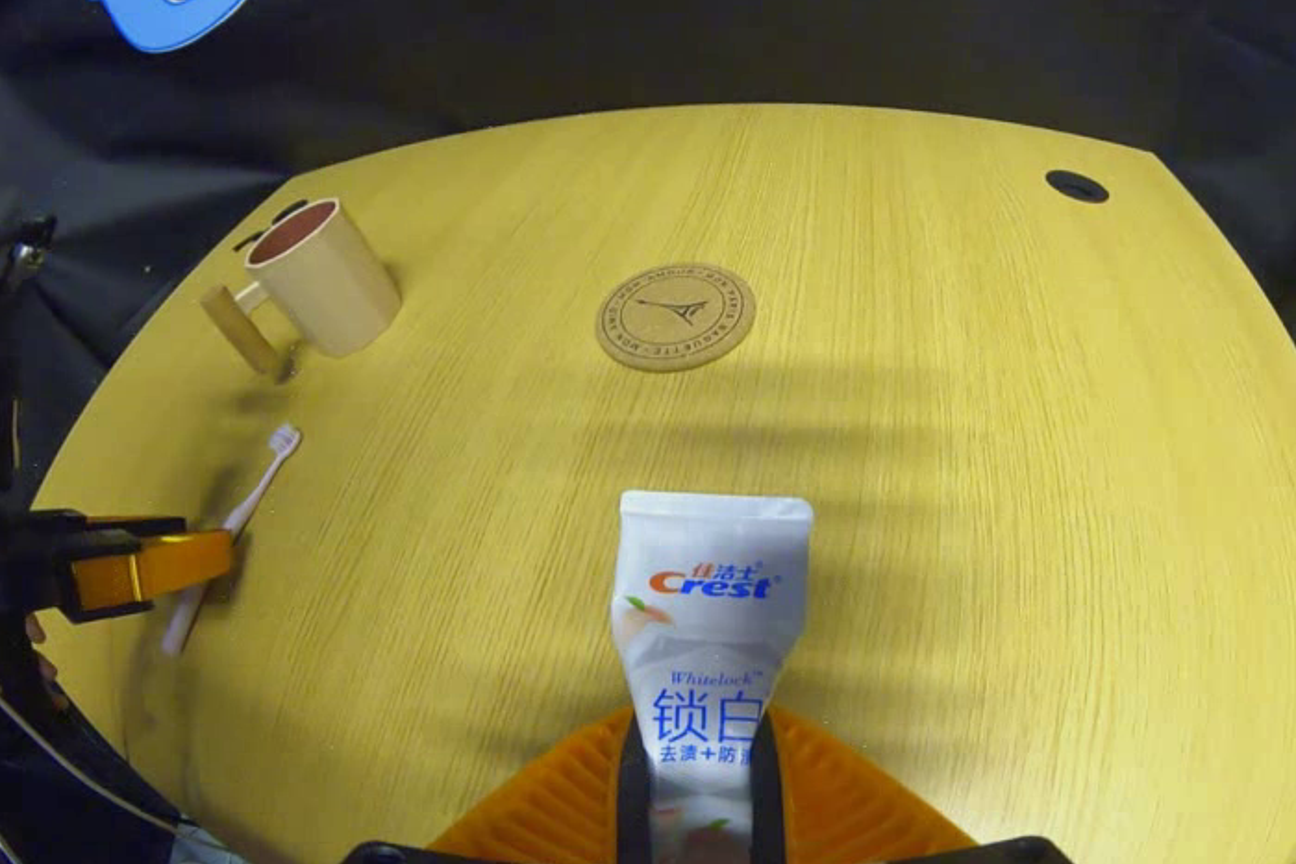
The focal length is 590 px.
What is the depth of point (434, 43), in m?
0.422
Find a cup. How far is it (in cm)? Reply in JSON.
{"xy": [323, 278], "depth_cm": 32.9}
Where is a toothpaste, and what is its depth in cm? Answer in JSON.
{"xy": [710, 637], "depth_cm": 13.3}
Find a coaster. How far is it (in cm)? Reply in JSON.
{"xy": [678, 315], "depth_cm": 34.0}
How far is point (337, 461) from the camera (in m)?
0.328
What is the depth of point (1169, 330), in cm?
27.4
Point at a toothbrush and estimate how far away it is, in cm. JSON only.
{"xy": [282, 443], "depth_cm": 33.8}
